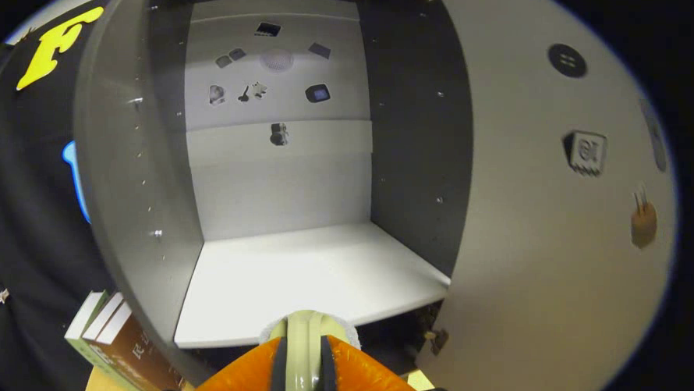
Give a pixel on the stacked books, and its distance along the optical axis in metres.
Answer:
(113, 339), 0.181 metres

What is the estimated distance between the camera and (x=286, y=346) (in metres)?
0.105

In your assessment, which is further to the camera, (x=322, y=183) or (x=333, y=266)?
(x=322, y=183)

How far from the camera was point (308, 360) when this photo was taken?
9.6 cm

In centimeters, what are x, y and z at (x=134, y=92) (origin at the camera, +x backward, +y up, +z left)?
(-16.1, 12.9, 20.1)

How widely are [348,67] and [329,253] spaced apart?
0.417 m

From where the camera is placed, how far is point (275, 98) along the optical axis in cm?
42.4

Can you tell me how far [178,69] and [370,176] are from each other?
44.4 cm

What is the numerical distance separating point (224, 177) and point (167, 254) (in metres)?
0.219

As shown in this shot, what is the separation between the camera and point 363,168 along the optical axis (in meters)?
0.513

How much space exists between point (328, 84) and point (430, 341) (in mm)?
545

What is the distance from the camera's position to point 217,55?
1.191 ft

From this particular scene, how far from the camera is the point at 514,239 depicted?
0.206 metres

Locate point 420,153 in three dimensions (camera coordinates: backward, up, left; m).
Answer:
(-0.364, 0.073, -0.113)

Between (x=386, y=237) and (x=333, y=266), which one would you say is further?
(x=386, y=237)

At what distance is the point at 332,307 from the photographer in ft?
0.842

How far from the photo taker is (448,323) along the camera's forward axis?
0.917 feet

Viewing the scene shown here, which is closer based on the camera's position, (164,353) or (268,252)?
(164,353)
